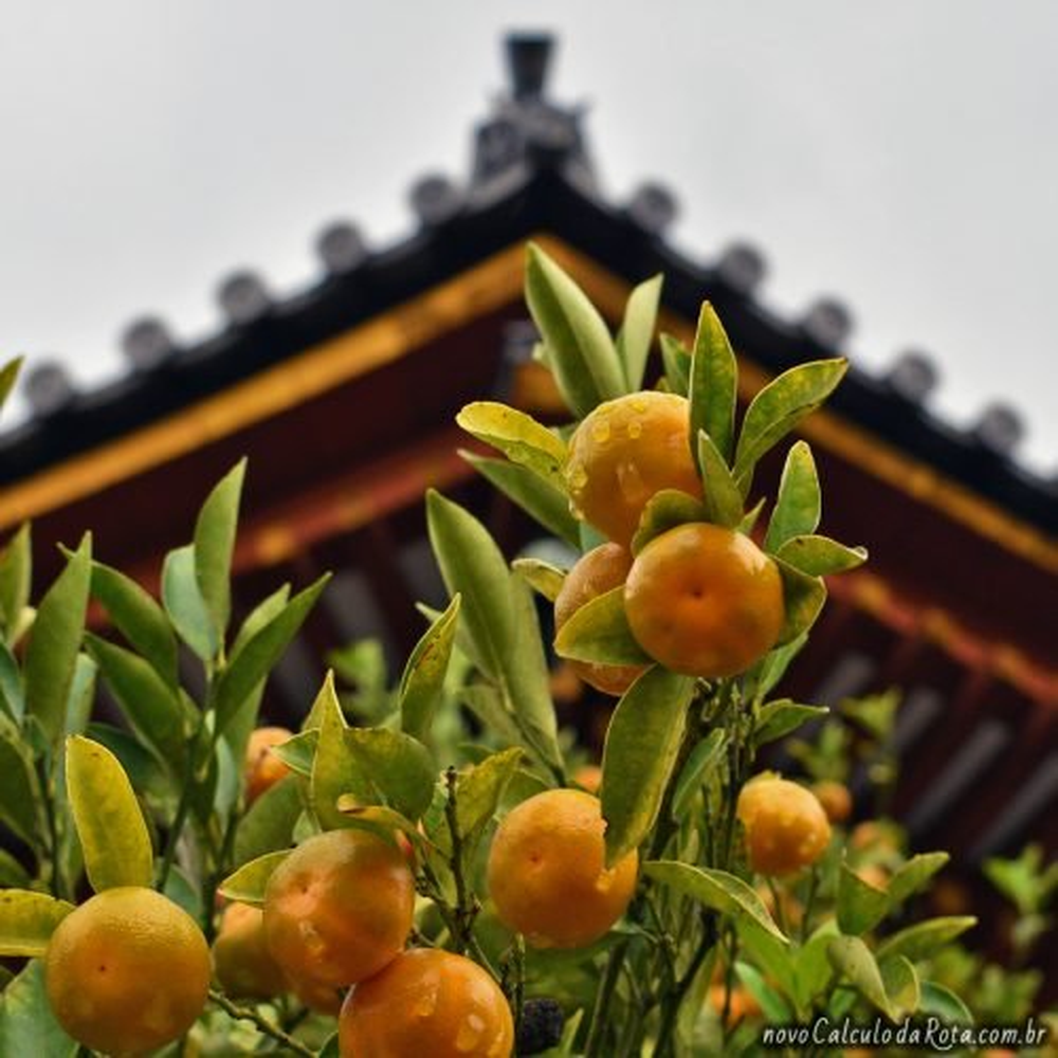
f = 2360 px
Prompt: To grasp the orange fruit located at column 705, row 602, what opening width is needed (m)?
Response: About 0.039m

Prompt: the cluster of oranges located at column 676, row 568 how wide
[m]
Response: About 0.049m

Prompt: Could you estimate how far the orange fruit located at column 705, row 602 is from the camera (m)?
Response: About 0.570m

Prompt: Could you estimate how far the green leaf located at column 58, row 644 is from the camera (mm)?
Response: About 716mm

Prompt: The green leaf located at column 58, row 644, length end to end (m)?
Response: About 0.061m

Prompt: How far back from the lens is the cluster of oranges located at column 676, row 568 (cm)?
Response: About 57.5cm

